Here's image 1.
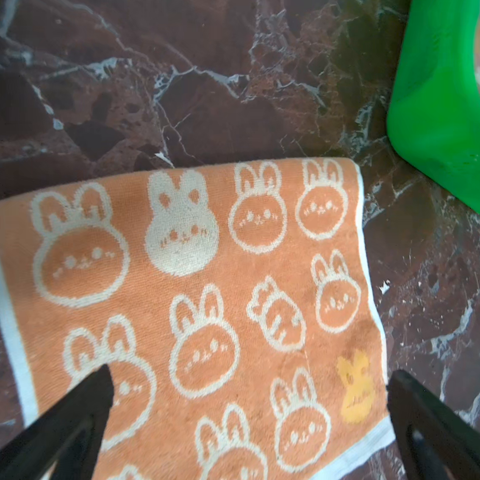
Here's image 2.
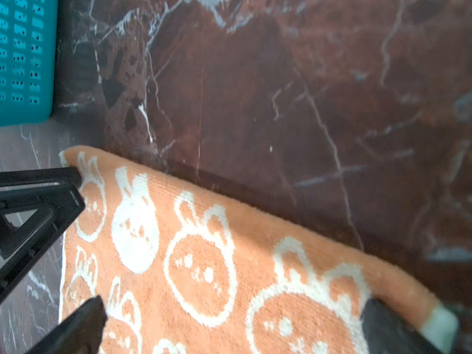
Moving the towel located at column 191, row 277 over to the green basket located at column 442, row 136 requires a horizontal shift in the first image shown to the right.
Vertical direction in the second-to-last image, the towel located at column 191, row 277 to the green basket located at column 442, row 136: up.
